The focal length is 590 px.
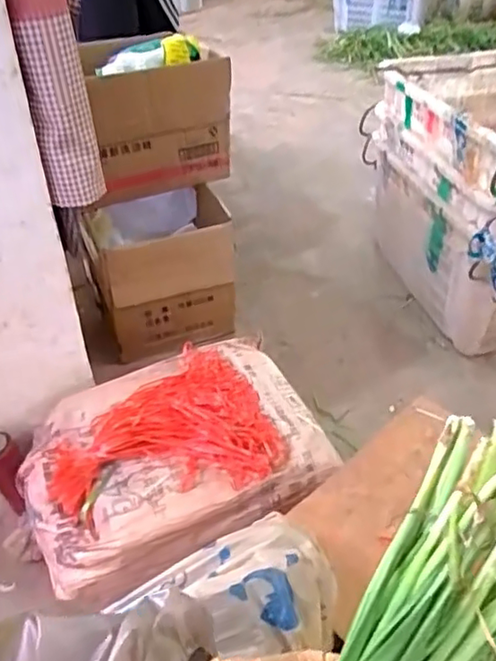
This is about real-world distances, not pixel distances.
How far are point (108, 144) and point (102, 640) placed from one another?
48.59 inches

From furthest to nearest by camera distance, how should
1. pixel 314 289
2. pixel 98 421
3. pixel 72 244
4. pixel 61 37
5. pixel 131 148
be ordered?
pixel 314 289, pixel 131 148, pixel 72 244, pixel 98 421, pixel 61 37

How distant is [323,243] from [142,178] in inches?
32.00

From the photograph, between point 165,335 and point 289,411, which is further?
point 165,335

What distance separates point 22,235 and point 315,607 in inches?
27.73

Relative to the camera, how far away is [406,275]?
5.602 feet

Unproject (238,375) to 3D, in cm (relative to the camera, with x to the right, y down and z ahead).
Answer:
(-1.7, 8.2, 108.6)

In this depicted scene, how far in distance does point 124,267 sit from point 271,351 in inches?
17.89

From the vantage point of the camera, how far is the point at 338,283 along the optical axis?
185.1 cm

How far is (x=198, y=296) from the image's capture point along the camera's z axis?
1441 mm

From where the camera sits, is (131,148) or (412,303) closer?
(131,148)

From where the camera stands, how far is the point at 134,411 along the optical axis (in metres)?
1.01

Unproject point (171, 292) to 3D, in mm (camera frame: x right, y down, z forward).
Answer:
(-180, -91, 1381)

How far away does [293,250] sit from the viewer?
198.7 centimetres

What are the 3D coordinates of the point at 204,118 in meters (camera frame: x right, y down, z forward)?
(-0.106, -0.516, 1.421)

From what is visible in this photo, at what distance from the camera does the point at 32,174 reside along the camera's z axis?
872mm

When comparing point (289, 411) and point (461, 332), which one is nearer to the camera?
point (289, 411)

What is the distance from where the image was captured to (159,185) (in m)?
1.44

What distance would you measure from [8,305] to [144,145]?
1.988 ft

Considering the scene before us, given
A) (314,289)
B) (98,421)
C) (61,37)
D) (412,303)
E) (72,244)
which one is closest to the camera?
(61,37)

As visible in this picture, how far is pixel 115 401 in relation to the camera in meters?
1.08

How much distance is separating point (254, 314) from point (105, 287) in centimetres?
53.3

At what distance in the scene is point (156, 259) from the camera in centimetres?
125.5
